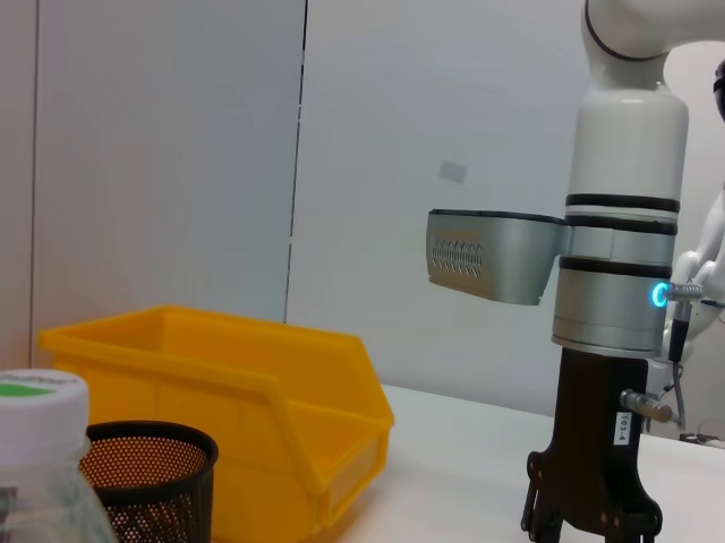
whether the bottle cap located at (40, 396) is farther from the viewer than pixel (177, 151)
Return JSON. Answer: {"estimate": false}
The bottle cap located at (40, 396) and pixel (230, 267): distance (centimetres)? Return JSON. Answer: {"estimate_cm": 57.6}
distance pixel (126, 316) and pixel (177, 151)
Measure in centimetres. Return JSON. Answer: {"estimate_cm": 17.0}
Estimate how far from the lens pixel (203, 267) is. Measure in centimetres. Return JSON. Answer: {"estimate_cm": 69.5}
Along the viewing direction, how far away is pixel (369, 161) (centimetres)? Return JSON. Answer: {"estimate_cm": 82.8}
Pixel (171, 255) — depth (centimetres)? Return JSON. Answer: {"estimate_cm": 64.3}
